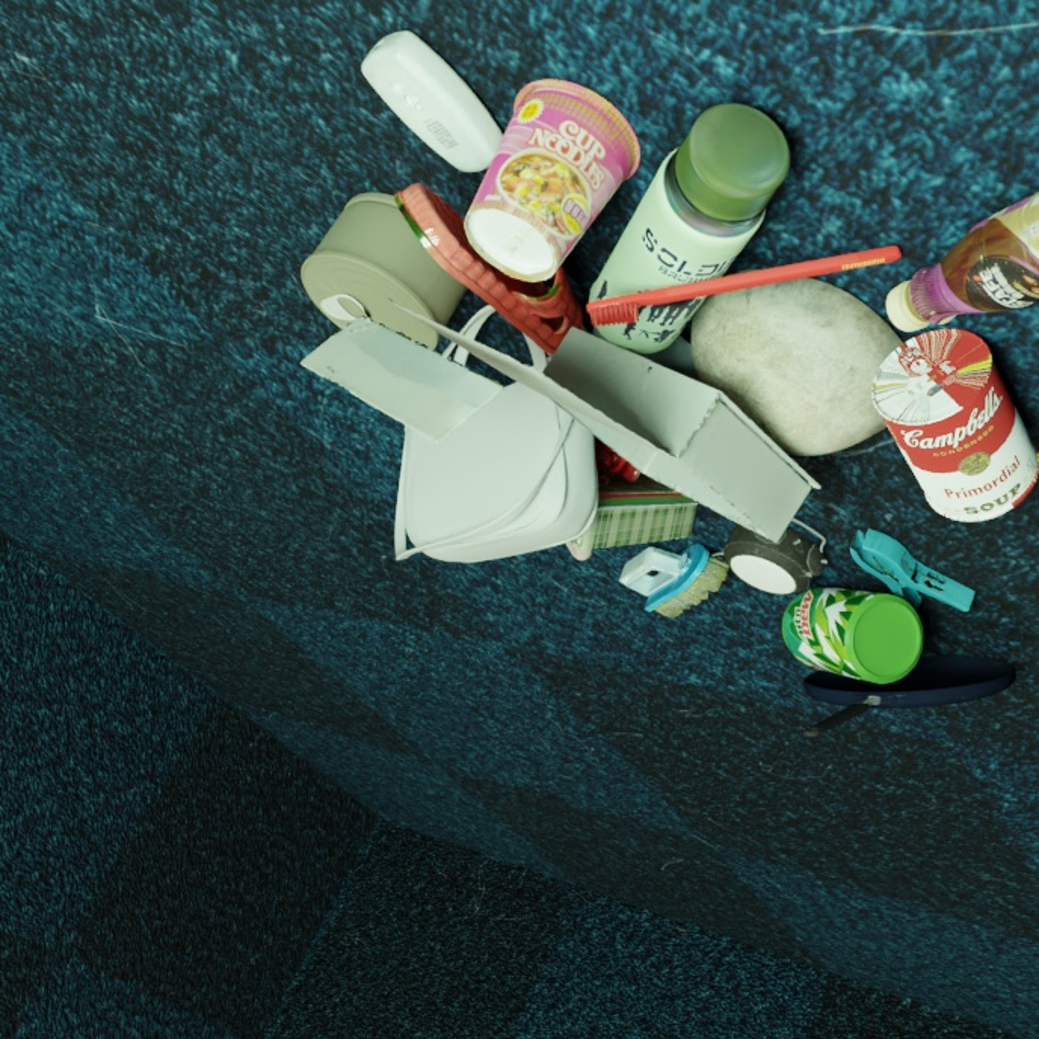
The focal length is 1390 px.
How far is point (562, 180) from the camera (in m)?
0.90
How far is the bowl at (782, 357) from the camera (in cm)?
104.9
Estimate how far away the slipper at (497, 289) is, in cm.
104.1
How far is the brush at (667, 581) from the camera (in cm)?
146.0
